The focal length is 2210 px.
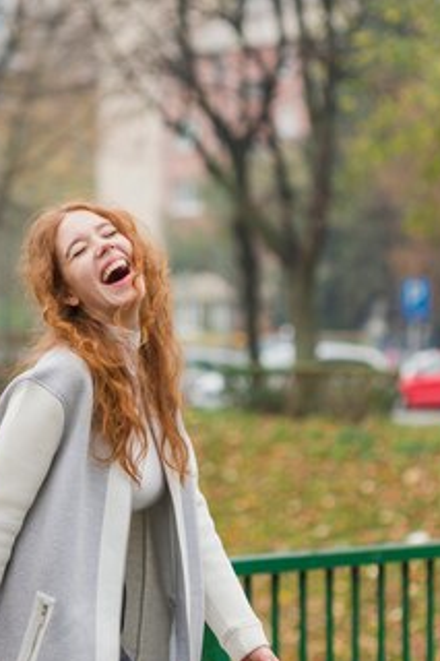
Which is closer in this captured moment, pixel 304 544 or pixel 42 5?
pixel 304 544

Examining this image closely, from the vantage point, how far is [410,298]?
5140 centimetres

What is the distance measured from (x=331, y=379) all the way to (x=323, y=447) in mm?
4683

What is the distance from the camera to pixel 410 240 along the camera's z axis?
6603cm

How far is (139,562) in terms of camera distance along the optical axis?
175 inches

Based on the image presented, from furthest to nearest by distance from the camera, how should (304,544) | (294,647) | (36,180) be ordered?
(36,180), (304,544), (294,647)

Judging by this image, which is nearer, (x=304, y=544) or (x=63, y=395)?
(x=63, y=395)

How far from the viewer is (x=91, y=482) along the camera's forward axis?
14.1 ft

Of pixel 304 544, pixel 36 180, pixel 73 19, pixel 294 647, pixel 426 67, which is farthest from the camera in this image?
pixel 36 180

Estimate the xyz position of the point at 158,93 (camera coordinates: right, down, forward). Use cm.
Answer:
(-108, -414, 3864)

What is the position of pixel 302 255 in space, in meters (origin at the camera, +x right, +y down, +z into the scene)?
(1.23, -1.13, 33.08)

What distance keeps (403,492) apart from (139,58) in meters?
14.7

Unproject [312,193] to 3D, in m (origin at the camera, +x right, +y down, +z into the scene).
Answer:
(1.39, -2.06, 33.17)

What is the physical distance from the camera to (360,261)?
229 feet

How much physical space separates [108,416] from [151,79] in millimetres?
31719

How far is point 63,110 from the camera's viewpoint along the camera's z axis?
45984mm

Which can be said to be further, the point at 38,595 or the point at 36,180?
the point at 36,180

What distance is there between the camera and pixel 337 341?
72170 mm

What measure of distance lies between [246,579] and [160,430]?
106 inches

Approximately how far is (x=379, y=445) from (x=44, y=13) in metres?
15.6

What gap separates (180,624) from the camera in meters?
4.41

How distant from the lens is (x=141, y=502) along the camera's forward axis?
173 inches

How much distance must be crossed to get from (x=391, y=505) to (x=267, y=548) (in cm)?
128
